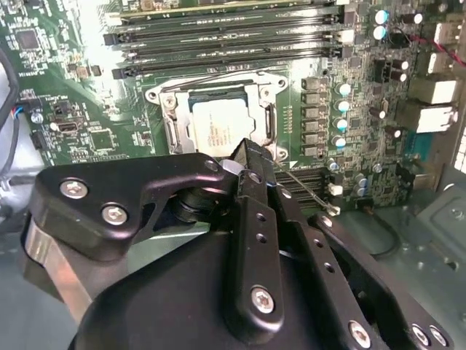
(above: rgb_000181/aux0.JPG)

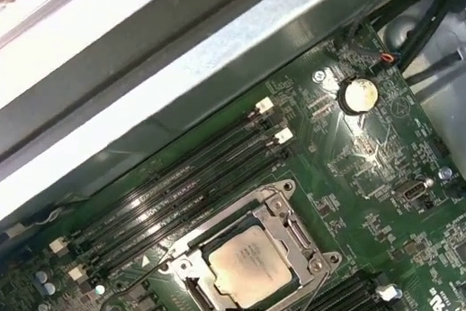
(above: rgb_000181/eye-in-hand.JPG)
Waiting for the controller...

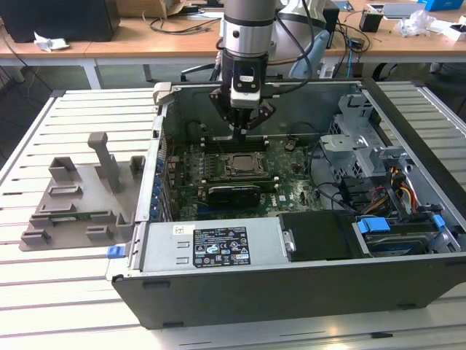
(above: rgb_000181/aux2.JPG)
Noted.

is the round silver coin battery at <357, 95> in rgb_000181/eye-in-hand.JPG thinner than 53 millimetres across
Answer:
Yes
